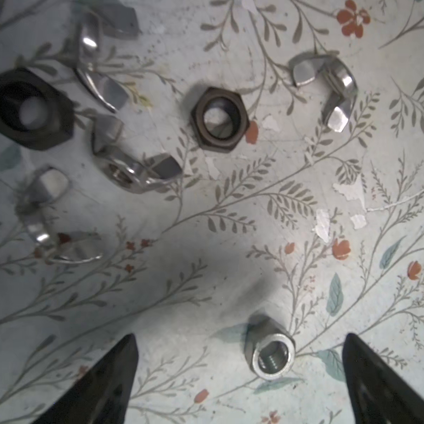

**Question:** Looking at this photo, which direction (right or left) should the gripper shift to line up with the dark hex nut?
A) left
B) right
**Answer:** A) left

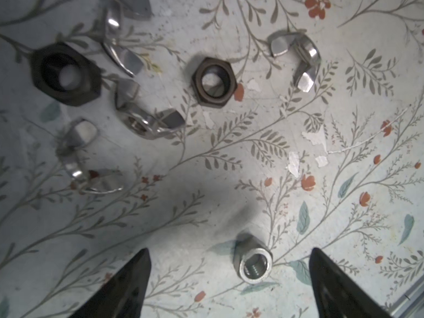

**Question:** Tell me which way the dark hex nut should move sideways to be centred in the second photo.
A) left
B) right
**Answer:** B) right

